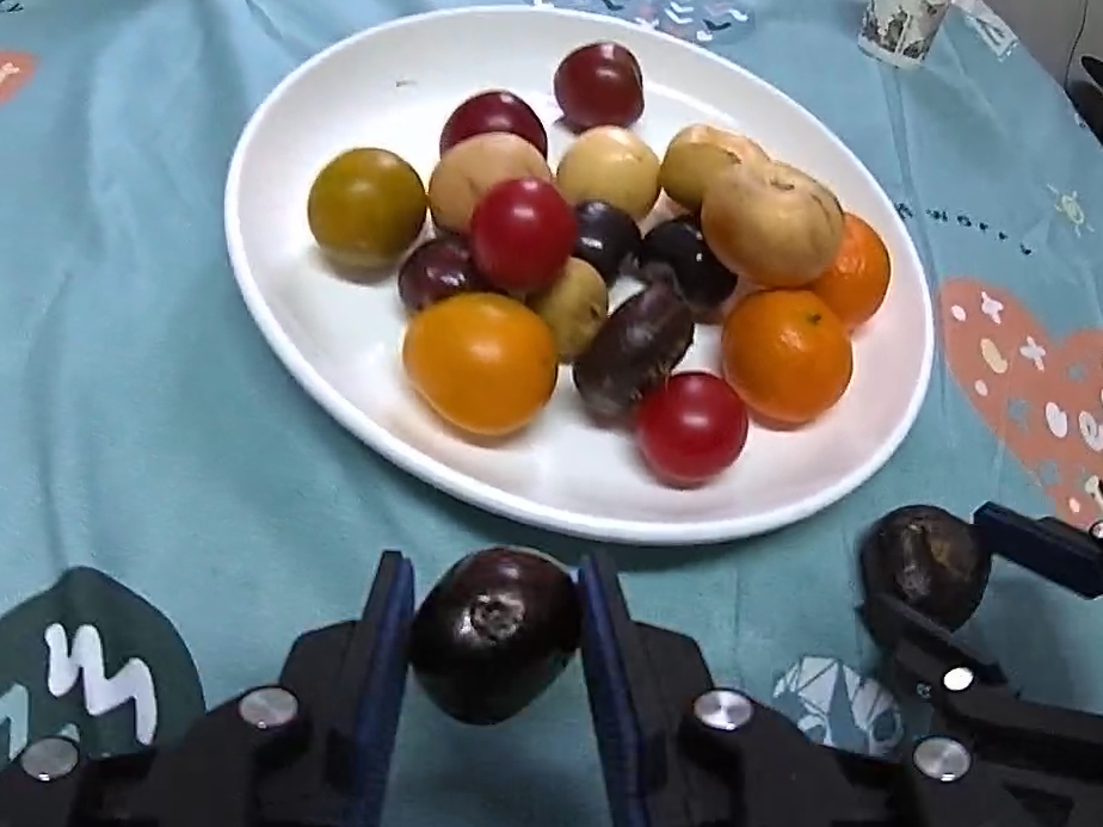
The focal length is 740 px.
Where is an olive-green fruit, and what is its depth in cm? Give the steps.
Location: (368, 209)
Edges: (328, 258), (401, 159)
Span in the image = sqrt((401 - 328)^2 + (258 - 159)^2) = 123 px
Real span ≈ 3.8 cm
Distance from the camera = focal length * real span / span in the image = 740 * 3.8 / 123 = 22.9 cm
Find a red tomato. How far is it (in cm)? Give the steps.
Location: (692, 427)
Edges: (641, 461), (738, 396)
Span in the image = sqrt((738 - 641)^2 + (461 - 396)^2) = 117 px
Real span ≈ 3.3 cm
Distance from the camera = focal length * real span / span in the image = 740 * 3.3 / 117 = 20.9 cm
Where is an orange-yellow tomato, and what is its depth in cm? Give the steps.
Location: (481, 364)
Edges: (427, 308), (535, 416)
Span in the image = sqrt((535 - 427)^2 + (416 - 308)^2) = 153 px
Real span ≈ 4.1 cm
Distance from the camera = focal length * real span / span in the image = 740 * 4.1 / 153 = 19.8 cm
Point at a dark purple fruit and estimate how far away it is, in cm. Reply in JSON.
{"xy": [493, 636], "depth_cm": 11.0}
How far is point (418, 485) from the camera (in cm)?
20.2
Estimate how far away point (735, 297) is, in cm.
25.2
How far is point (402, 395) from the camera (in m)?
0.213
